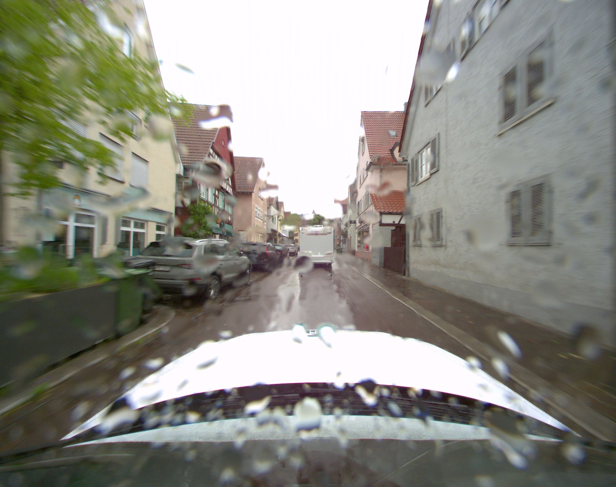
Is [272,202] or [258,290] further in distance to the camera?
[272,202]

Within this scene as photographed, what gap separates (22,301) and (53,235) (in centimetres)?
585

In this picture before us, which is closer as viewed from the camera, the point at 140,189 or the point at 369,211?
the point at 140,189

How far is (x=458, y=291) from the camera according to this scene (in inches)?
259

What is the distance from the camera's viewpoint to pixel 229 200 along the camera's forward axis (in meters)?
22.2

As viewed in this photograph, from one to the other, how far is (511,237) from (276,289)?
6316mm

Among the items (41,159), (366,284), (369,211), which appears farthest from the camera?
(369,211)

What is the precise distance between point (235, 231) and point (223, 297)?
59.5 feet

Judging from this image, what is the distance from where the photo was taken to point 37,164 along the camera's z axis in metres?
3.33

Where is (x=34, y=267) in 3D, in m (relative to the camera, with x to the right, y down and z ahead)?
(-3.36, 0.30, 2.78)

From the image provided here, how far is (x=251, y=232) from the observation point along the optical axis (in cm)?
2717

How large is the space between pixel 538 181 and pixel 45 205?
455 inches

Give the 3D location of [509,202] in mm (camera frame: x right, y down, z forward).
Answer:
(4213, -841, 4927)

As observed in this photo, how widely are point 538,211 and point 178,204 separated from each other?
1603 cm

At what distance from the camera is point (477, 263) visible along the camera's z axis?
5818mm

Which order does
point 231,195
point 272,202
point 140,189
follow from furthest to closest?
point 272,202 > point 231,195 > point 140,189

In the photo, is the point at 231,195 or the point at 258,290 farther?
the point at 231,195

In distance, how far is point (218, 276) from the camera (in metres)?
5.90

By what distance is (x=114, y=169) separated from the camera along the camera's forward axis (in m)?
2.86

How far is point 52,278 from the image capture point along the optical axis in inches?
112

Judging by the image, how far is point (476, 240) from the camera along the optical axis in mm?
5897

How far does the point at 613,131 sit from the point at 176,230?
53.8ft

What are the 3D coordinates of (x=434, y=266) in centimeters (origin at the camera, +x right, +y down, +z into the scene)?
(420, 84, 790)
